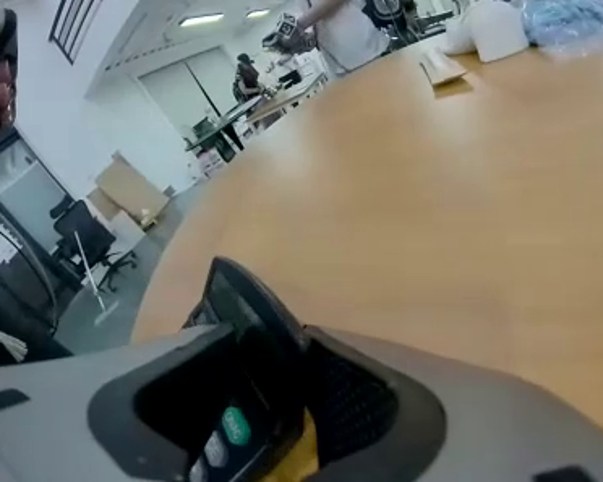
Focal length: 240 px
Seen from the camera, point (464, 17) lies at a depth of 0.24 m.
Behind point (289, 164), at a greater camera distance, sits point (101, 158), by 2.56 m.
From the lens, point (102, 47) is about 1.96 m away.
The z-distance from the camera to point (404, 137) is 0.24 m.
